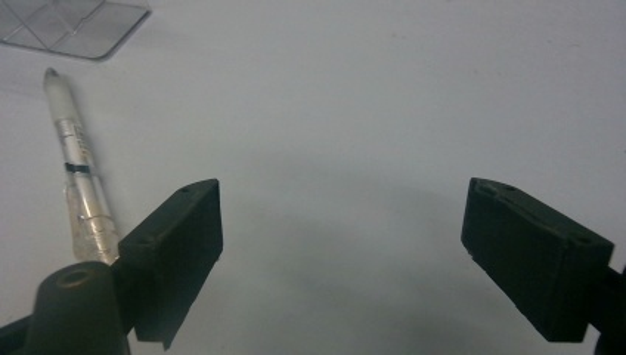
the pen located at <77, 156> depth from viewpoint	15cm
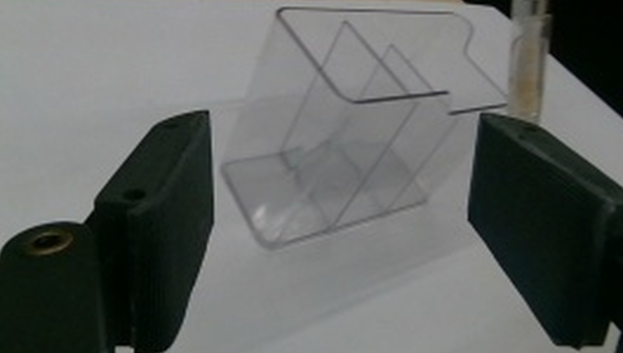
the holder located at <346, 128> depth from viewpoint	20cm
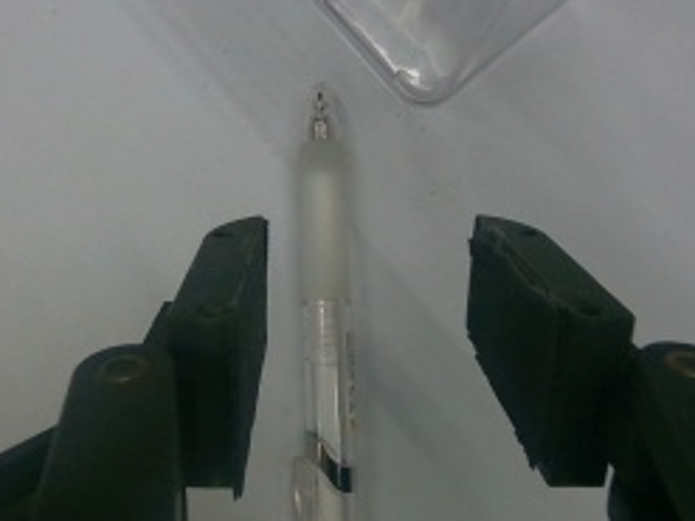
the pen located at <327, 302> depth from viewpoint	14cm
